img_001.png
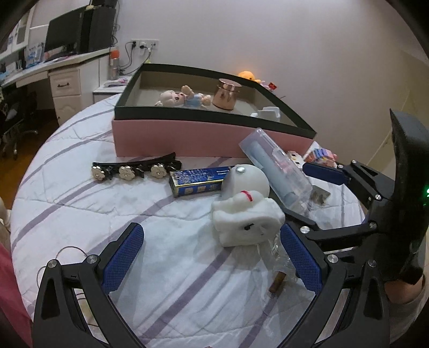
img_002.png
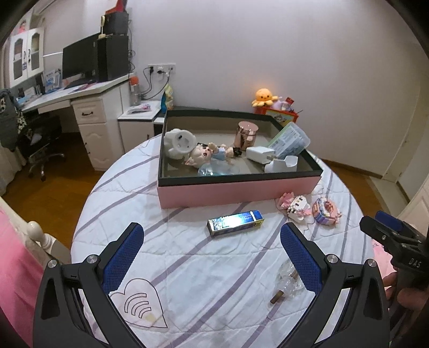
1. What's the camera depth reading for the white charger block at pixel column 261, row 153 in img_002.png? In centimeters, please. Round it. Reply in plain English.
Around 30cm.
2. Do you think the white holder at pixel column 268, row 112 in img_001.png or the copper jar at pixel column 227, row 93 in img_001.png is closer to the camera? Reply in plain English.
the white holder
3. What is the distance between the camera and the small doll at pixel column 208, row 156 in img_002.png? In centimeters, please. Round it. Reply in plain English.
The small doll at pixel column 208, row 156 in img_002.png sits about 28cm away.
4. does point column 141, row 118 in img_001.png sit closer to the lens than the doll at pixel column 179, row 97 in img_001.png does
yes
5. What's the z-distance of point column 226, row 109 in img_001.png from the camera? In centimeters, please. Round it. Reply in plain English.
That's 30cm.
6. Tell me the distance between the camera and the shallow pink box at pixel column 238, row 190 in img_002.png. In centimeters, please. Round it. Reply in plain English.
I'd estimate 24cm.
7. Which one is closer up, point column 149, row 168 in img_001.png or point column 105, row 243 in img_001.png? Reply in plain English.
Pretty sure it's point column 105, row 243 in img_001.png.
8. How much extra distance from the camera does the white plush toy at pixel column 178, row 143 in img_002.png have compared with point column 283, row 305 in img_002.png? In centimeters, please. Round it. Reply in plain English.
13cm farther.
